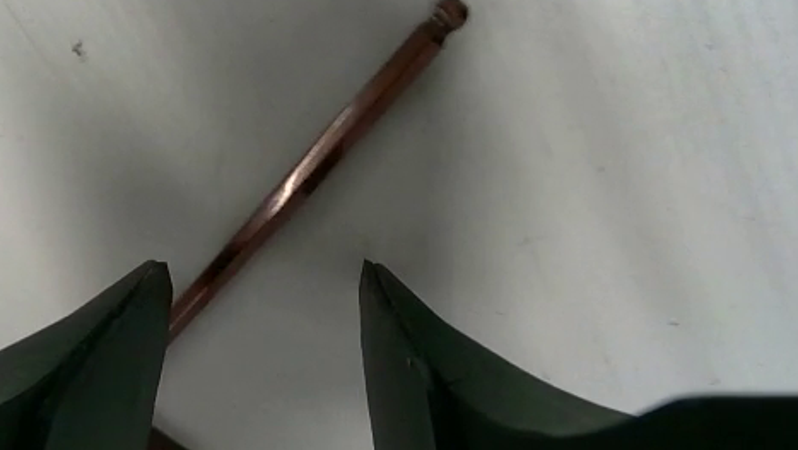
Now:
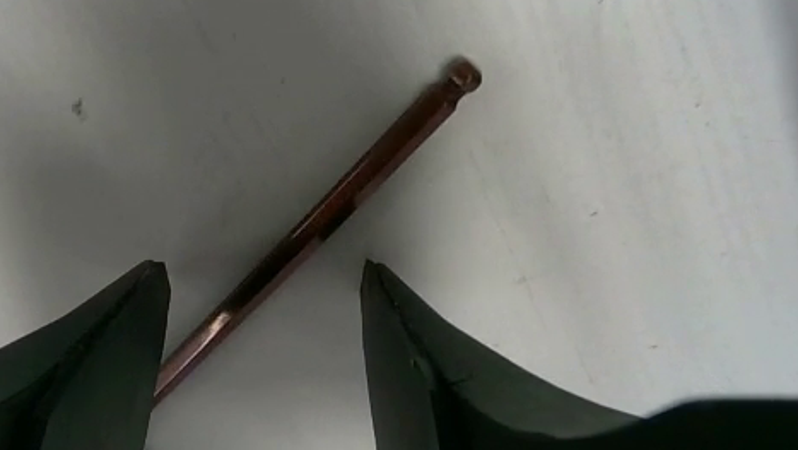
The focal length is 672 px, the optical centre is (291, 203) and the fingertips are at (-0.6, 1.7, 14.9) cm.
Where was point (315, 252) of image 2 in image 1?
[301, 207]
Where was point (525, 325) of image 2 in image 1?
[532, 292]
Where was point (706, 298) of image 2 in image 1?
[730, 270]
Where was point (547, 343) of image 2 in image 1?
[556, 313]
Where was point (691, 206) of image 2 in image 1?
[709, 163]
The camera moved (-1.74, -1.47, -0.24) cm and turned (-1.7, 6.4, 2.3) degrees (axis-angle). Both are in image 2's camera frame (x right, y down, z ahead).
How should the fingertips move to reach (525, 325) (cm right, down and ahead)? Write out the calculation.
Match in image 1: (532, 292)
Lens distortion: small
With the camera's turn undone = (532, 292) rotated by (1.7, -6.4, -2.3) degrees = (452, 261)
Parallax in x = 452 - 525 = -73 px
Pixels from centre = 452 - 291 = 161 px
Depth = (focal length × move right - pixels from centre × move ahead) / parallax = (672 × (-1.74) - 161 × (-0.24)) / (-73) = (-1169.28 - (-38.64)) / (-73) = -1130.64 / (-73) = 15.5 cm
Right of the camera = (x - centre x) × depth / focal length = (525 - 291) × 15.5 / 672 = 5.4 cm
Down from the camera = (y - centre y) × depth / focal length = (325 - 203) × 15.5 / 672 = 2.8 cm
From the fingertips = (right, down, depth) - fingertips = (5.4, 2.8, 15.5) - (-0.6, 1.7, 14.9) = (6.0, 1.1, 0.6) cm
Is that point where the fingertips would close? no
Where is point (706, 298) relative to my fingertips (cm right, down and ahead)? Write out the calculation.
Match in image 1: (730, 270)
Lens distortion: small
With the camera's turn undone = (730, 270) rotated by (1.7, -6.4, -2.3) degrees = (631, 231)
Parallax in x = 631 - 706 = -75 px
Pixels from centre = 631 - 291 = 340 px
Depth = (focal length × move right - pixels from centre × move ahead) / parallax = (672 × (-1.74) - 340 × (-0.24)) / (-75) = (-1169.28 - (-81.6)) / (-75) = -1087.68 / (-75) = 14.5 cm
Right of the camera ≈ 9.1 cm
Down from the camera ≈ 2.1 cm
From the fingertips = (right, down, depth) - fingertips = (9.1, 2.1, 14.5) - (-0.6, 1.7, 14.9) = (9.7, 0.4, -0.4) cm
Is that point where the fingertips would close? no
